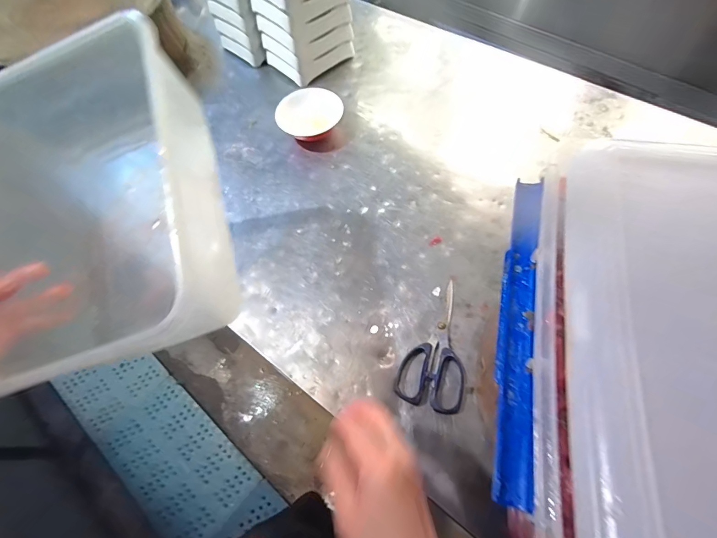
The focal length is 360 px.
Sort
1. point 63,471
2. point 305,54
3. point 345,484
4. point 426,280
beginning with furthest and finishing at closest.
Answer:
point 63,471 > point 305,54 > point 426,280 > point 345,484

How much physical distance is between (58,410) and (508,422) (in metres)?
1.435

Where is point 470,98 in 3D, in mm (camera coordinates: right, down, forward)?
(230, -348, 727)

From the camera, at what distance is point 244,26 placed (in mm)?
722

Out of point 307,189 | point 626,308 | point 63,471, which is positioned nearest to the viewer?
point 626,308

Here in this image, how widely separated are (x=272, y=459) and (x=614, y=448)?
115.3 centimetres

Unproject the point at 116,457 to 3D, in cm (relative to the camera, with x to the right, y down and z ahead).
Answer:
(-76.0, 59.0, 111.8)

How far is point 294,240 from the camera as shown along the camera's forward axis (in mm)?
568

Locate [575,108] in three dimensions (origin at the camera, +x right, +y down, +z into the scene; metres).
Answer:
(0.413, -0.305, 0.679)

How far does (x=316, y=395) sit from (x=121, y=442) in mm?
1055

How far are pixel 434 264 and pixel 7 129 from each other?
0.520 m

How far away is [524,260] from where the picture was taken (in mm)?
315

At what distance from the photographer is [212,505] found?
3.487 feet

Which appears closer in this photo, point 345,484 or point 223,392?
point 345,484

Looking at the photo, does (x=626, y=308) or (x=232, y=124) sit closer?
(x=626, y=308)

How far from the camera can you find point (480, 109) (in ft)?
2.327

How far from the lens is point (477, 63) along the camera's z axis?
770mm

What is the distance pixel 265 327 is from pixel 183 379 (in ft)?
2.973

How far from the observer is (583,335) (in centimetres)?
24.1

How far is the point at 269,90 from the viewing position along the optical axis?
2.498 feet

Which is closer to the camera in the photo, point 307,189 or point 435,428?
point 435,428

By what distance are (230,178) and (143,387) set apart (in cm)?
95.1

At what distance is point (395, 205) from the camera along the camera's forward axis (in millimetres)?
589
